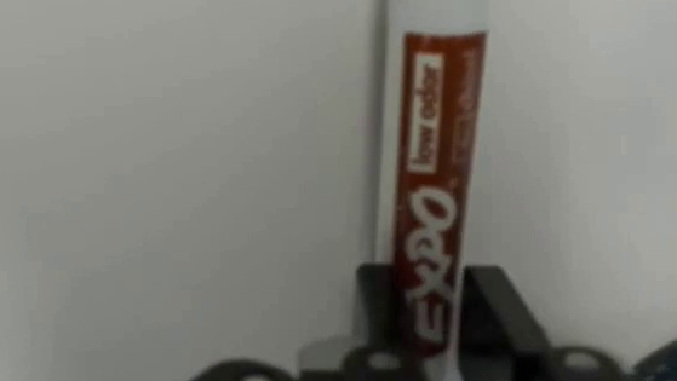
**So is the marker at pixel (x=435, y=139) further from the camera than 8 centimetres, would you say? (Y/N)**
Y

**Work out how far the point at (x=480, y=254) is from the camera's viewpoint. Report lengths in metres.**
Somewhere near 0.195 metres.

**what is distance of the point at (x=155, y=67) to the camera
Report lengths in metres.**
0.169 metres or so.

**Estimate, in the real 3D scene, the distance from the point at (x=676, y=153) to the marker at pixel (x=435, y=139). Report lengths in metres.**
I'd say 0.058 metres.

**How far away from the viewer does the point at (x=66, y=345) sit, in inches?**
The camera is 7.7 inches from the point at (x=66, y=345).

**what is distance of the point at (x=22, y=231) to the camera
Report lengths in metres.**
Maybe 0.182 metres.

